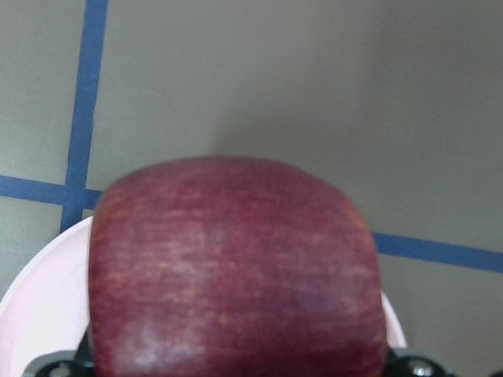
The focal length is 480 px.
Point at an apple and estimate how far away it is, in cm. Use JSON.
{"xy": [233, 302], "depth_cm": 9.6}
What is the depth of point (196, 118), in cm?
22.0
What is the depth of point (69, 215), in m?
0.231
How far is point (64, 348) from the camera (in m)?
0.233
